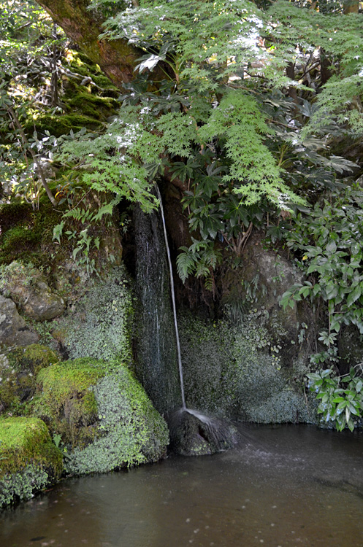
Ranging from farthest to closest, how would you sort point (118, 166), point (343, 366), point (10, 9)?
point (10, 9), point (343, 366), point (118, 166)

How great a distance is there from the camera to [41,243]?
16.3 ft

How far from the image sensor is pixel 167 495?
323 cm

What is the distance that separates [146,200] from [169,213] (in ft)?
3.93

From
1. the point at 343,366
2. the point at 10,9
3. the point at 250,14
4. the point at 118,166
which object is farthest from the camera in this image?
the point at 10,9

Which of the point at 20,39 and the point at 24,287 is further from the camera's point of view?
the point at 20,39

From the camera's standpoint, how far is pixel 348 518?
114 inches

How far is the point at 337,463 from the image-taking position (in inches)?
153

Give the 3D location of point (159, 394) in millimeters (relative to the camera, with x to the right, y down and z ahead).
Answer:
(-260, 1445, 4852)

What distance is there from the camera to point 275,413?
520cm

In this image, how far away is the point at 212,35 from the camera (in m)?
3.88

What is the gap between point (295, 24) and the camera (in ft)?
11.9

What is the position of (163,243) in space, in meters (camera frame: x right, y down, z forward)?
(-0.23, -0.40, 5.38)

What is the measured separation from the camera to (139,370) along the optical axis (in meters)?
4.77

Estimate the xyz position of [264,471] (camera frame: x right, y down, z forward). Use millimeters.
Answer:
(744, 1787, 3680)

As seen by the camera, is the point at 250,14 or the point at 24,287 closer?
the point at 250,14

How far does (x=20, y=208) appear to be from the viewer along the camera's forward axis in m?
5.20

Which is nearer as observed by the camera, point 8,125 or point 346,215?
point 346,215

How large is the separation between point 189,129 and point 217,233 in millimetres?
1481

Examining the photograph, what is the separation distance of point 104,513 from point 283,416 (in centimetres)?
288

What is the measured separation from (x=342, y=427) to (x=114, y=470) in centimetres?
240

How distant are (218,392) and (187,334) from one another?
86cm

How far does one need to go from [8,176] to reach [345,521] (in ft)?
17.1
